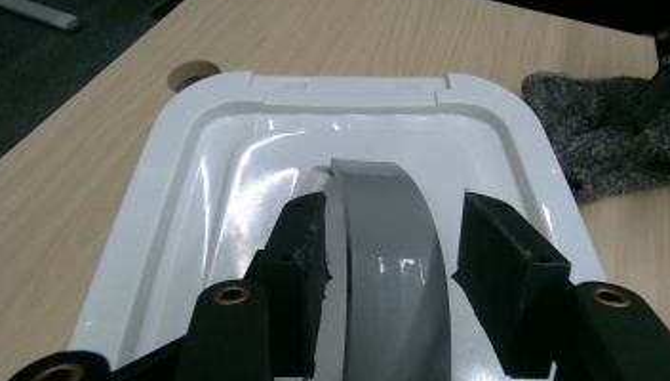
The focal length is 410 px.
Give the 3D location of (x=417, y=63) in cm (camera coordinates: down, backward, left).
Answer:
(-12.6, -41.0, -8.3)

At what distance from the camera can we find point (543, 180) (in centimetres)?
15.9

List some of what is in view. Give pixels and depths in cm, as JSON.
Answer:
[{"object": "grey handle", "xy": [387, 256], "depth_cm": 8.7}]

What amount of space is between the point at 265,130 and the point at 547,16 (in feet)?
1.382

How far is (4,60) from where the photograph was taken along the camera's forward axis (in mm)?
1493

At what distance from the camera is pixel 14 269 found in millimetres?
286

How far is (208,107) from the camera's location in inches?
7.22

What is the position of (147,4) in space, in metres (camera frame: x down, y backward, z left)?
(-0.733, -1.680, 0.737)

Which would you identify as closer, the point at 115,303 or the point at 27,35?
the point at 115,303

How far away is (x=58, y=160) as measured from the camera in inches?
13.48

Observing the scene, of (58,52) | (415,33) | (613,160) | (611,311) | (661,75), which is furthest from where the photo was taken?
(58,52)

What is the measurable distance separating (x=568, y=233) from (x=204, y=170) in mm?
143

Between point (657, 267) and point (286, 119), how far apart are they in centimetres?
27.9

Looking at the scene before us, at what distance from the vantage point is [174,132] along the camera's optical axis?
175 mm

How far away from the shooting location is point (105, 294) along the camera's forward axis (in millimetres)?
135

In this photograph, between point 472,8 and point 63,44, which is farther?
point 63,44

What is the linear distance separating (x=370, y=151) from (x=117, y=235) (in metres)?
0.103

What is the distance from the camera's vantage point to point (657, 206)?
0.307 metres
